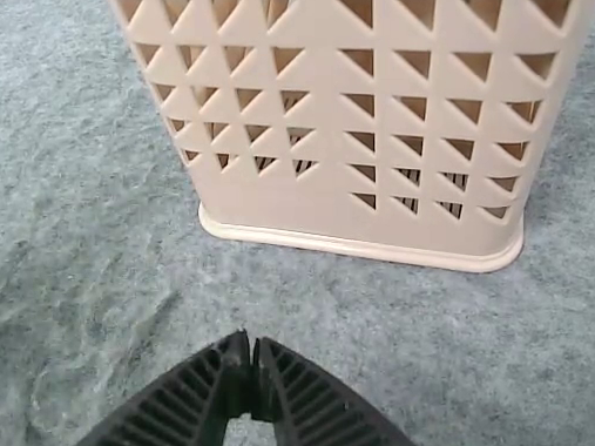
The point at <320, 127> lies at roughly 17 cm from the camera.
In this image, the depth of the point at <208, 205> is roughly 23 cm.
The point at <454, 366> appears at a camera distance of 19 cm.
